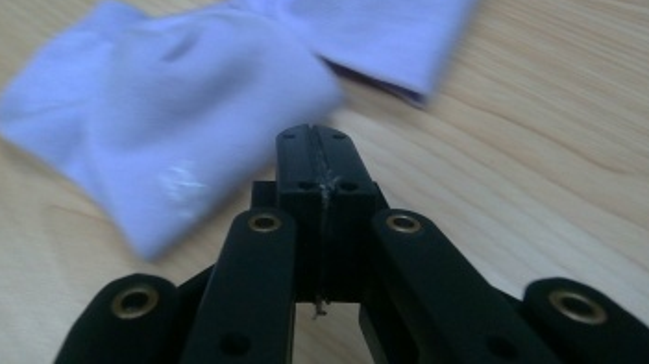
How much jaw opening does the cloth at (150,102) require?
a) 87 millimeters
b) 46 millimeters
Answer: a
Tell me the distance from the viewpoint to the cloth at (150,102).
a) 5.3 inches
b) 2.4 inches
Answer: a
